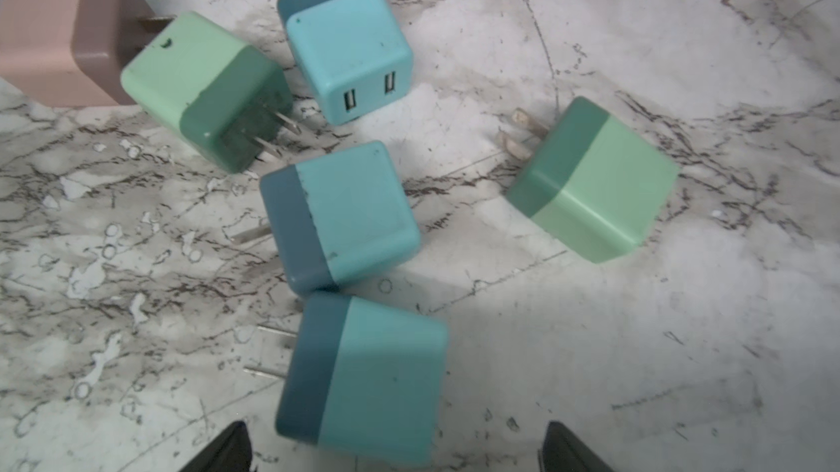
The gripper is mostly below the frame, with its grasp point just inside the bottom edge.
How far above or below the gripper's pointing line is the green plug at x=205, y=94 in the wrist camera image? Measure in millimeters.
80 up
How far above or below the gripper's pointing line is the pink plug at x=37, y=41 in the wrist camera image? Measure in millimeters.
96 up
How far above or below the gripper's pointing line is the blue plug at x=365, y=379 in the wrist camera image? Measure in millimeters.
12 up
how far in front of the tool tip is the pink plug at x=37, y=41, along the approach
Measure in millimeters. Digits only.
80
